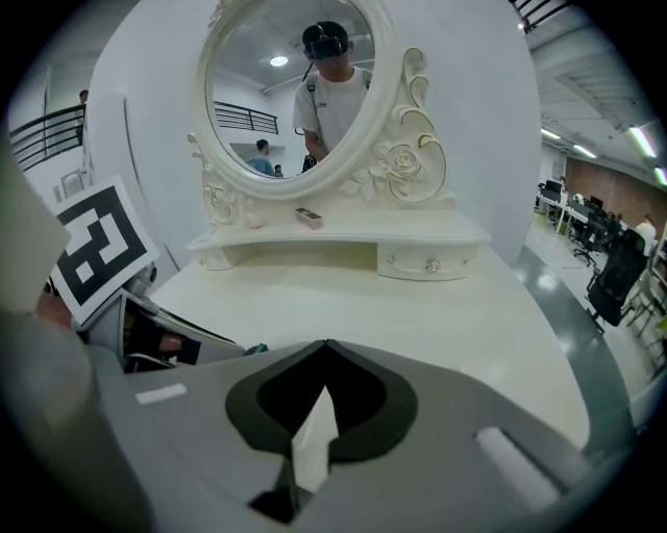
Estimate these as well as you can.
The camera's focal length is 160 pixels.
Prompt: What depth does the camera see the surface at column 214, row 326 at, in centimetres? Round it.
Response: I'd estimate 23 cm.

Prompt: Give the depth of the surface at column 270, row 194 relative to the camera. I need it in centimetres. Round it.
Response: Estimated at 35 cm.

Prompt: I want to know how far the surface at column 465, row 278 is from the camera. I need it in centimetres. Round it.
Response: It's about 23 cm away.

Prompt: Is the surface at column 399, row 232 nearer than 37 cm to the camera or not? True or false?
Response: True.

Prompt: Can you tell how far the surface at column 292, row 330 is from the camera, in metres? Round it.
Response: Roughly 0.21 m.

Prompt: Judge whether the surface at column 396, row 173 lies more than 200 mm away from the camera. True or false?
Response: True.

